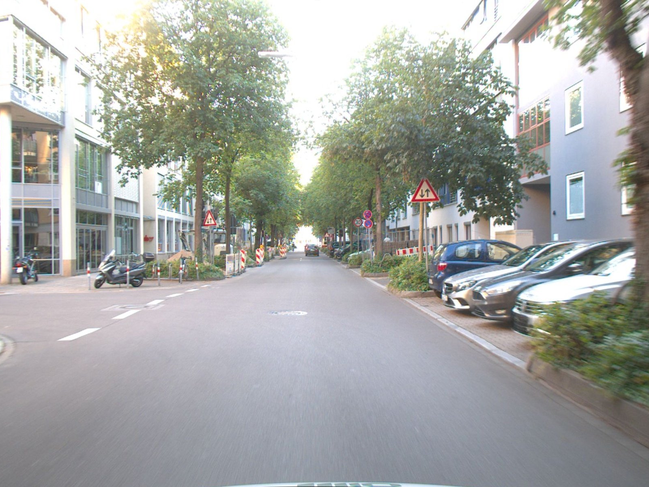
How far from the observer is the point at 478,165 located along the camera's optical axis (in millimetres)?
18016

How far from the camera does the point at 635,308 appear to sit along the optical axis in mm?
6793

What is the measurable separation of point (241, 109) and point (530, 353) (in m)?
20.5

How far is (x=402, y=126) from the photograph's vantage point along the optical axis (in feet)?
55.3

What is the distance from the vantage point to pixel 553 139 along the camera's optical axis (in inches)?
979

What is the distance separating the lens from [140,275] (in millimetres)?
24798

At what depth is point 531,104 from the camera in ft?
89.8

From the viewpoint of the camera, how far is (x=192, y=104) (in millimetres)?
25333

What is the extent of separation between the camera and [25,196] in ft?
95.2

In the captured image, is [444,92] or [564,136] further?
[564,136]

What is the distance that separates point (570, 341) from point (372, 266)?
24.6m

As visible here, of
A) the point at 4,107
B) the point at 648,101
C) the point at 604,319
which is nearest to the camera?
the point at 648,101

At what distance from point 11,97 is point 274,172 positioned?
3128cm

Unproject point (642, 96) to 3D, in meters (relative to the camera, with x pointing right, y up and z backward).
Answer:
(3.21, 1.41, -6.65)

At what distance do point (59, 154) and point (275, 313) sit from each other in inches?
789

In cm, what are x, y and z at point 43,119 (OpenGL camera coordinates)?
(-1185, 498, -2741)

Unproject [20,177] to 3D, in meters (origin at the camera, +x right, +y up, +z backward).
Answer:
(-14.29, 2.93, -30.54)

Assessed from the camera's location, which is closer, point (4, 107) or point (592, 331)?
point (592, 331)

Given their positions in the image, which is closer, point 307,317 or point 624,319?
point 624,319

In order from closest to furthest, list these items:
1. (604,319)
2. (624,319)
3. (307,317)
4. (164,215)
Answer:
(624,319), (604,319), (307,317), (164,215)

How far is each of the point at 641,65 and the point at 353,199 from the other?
147 ft

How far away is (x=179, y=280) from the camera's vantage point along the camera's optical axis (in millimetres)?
28362

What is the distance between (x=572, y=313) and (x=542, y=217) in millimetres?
21770
